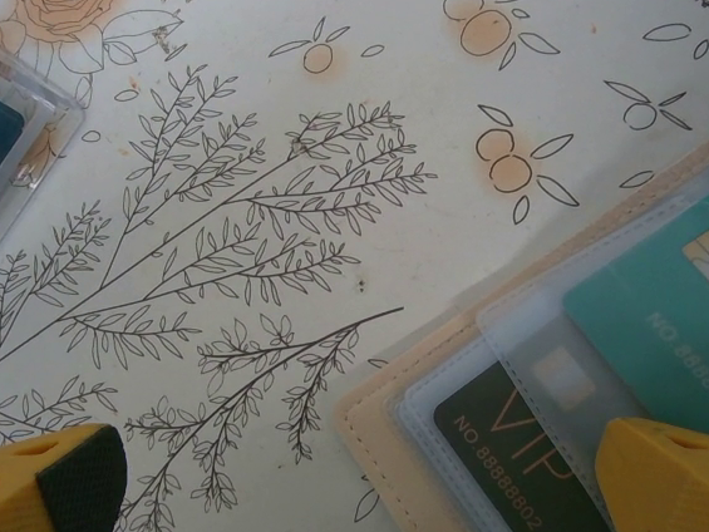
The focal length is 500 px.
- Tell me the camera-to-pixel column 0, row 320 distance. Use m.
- about 0.139 metres
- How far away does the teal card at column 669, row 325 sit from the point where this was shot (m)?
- about 0.093 metres
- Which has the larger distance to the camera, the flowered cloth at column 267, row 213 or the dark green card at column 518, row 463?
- the flowered cloth
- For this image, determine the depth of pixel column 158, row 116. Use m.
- about 0.138 metres
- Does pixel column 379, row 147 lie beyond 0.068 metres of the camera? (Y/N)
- Y
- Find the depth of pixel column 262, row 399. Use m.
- about 0.121 metres
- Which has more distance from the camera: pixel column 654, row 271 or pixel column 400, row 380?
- pixel column 400, row 380
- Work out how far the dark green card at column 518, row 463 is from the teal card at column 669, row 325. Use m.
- about 0.040 metres
